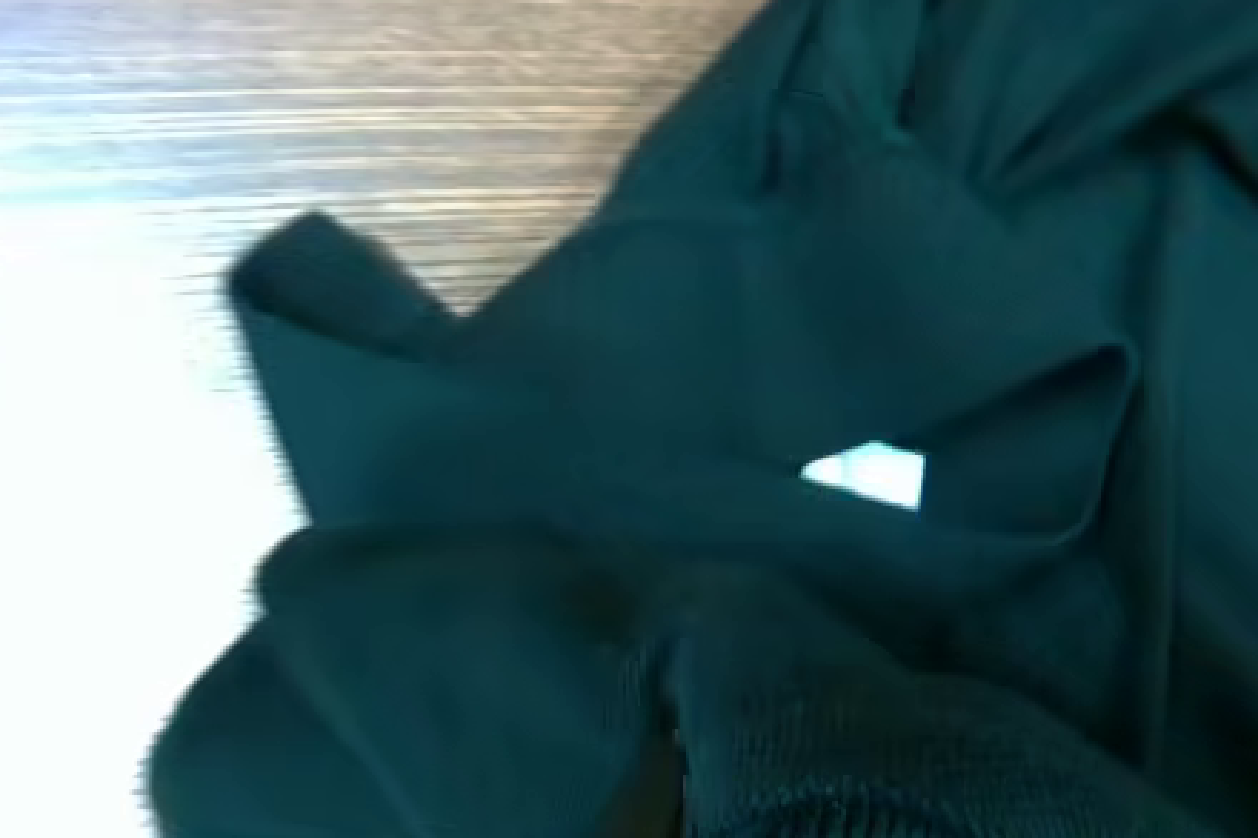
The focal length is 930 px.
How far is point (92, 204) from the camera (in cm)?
20.3
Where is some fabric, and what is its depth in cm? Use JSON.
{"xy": [1019, 336], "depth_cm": 20.8}
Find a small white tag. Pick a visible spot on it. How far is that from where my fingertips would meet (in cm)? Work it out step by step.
Where the fingertips would meet: at (723, 751), depth ≈ 9.5 cm
Small white tag: at (867, 479), depth ≈ 22.0 cm
Ahead = object depth - fingertip depth = 22.0 - 9.5 = 12.5 cm
Right of the fingertips ≈ 3.3 cm
Down from the fingertips ≈ -2.0 cm
Distance = sqrt(ahead^2 + right^2 + down^2) = sqrt(12.5^2 + 3.3^2 + (-2.0)^2) = 13.1 cm
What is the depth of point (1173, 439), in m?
0.229
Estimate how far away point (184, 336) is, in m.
0.203
